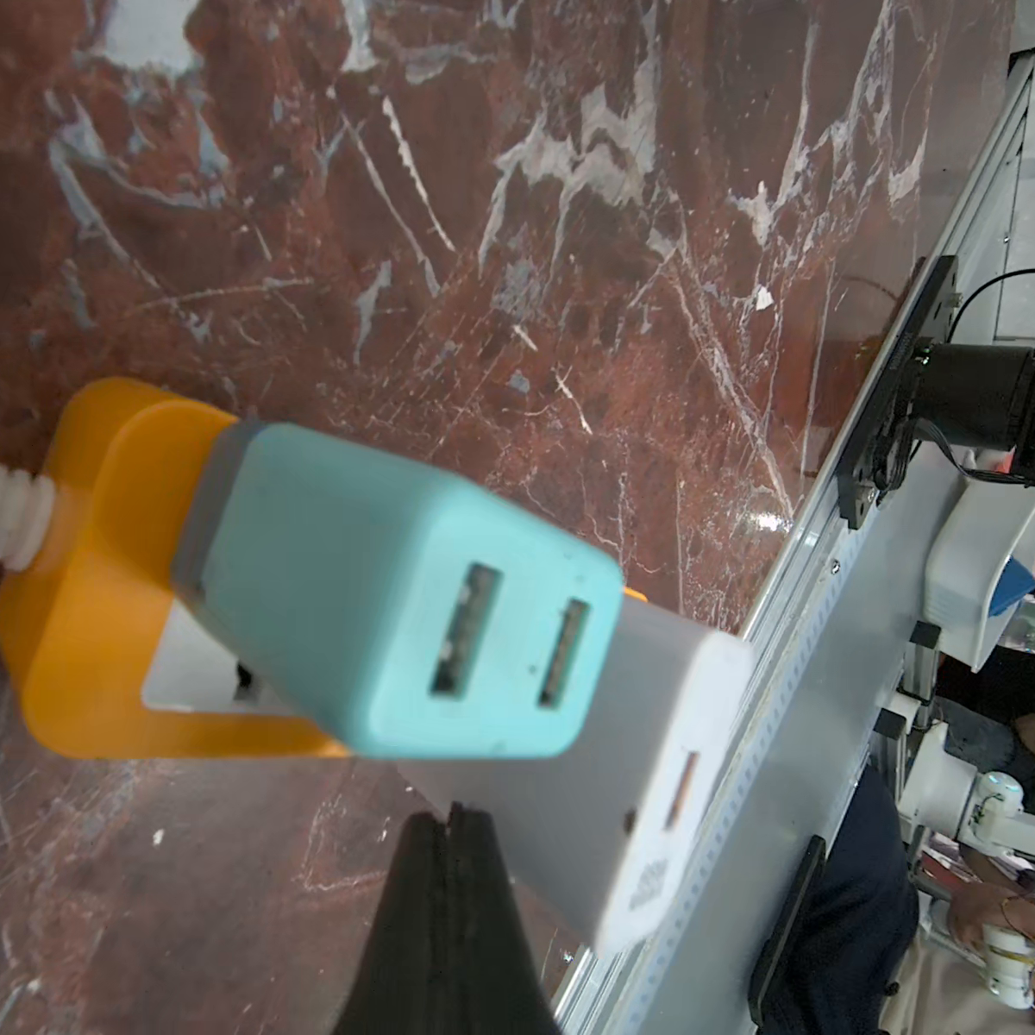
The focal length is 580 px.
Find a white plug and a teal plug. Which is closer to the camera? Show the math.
White plug: at (599, 813), depth ≈ 8.6 cm
Teal plug: at (421, 612), depth ≈ 5.1 cm
Compare the depths: 5.1 < 8.6
Closer: teal plug
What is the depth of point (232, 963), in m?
0.143
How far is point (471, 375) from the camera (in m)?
0.151
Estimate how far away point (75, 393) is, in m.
0.095
